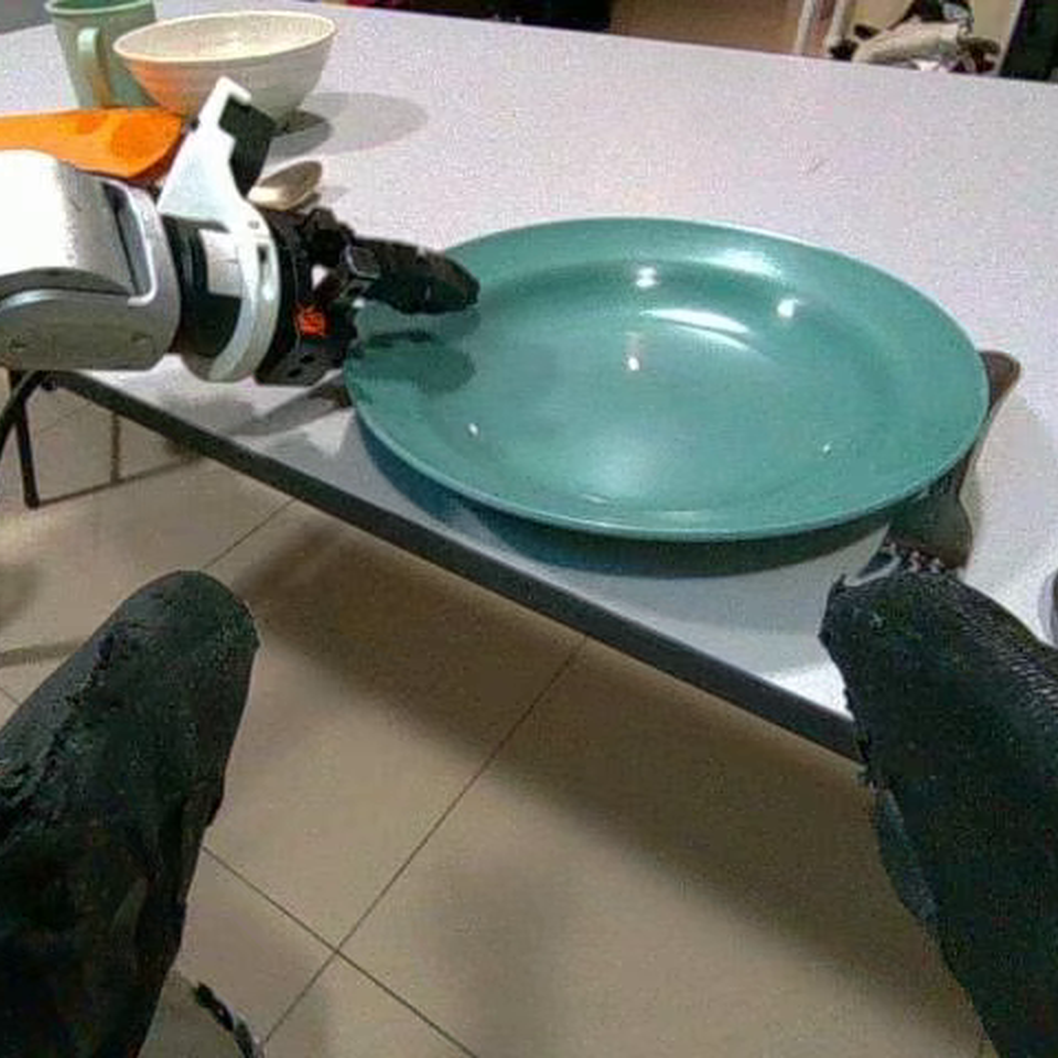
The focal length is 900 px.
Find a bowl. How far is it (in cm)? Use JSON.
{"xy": [272, 54], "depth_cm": 59.5}
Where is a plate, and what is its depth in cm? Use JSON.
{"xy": [649, 380], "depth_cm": 36.1}
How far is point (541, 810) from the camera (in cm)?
92.3
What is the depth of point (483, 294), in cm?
39.2
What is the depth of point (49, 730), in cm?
6.5
